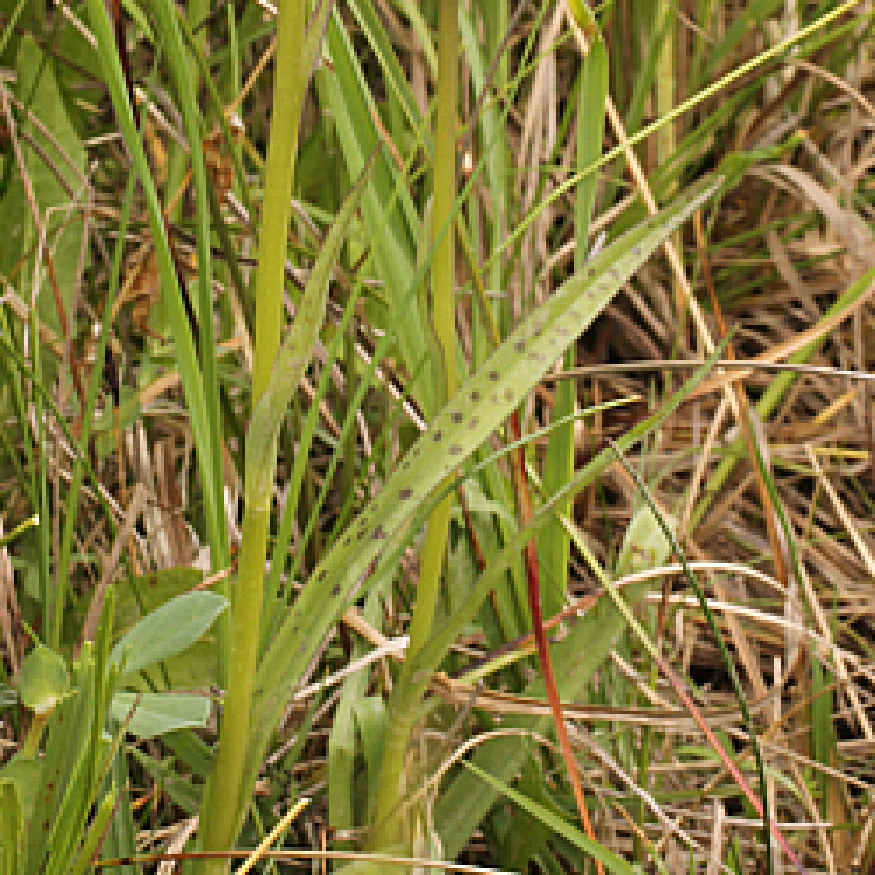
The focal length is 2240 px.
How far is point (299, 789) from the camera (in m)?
0.369
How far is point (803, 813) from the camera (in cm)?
38.9
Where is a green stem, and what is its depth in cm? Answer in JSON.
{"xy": [271, 253], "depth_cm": 31.3}
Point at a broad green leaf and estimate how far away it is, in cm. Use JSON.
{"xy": [449, 453], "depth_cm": 32.8}
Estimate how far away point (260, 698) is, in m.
0.331
